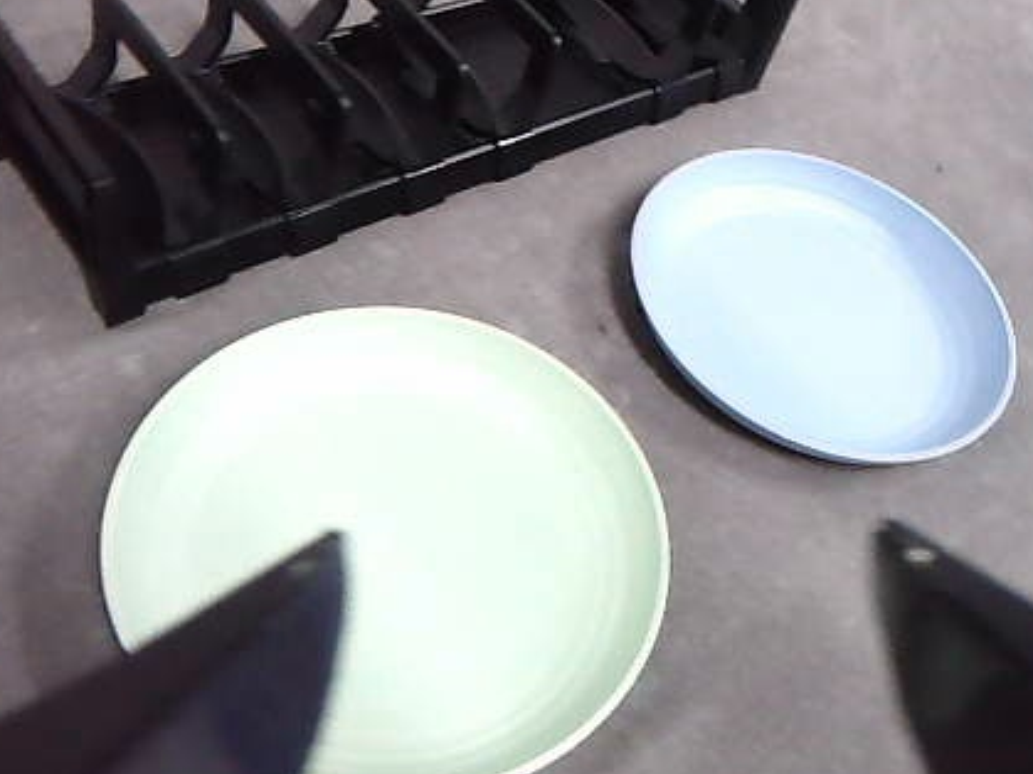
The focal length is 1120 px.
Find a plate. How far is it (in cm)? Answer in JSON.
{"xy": [486, 489], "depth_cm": 44.8}
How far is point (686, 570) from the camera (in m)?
0.453
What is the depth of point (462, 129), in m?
0.552
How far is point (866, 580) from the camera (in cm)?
47.4
